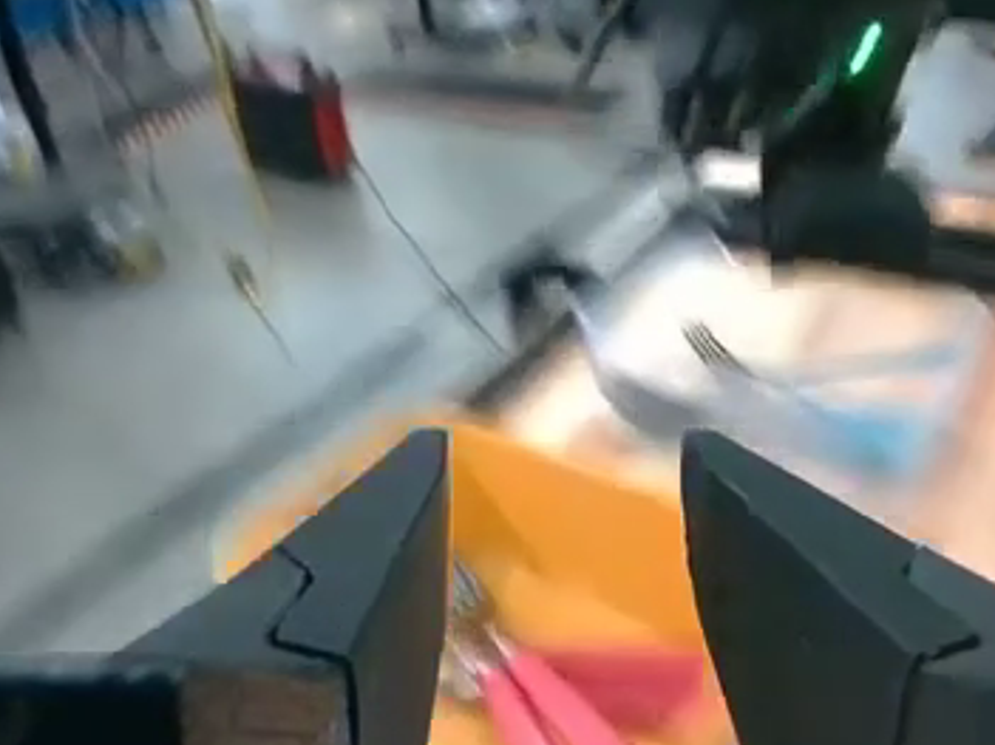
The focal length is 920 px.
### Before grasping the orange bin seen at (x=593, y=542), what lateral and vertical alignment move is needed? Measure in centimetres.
Right by 3.9 centimetres / down by 18.9 centimetres.

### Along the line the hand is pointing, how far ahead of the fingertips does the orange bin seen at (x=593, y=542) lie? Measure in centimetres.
26.4 centimetres.

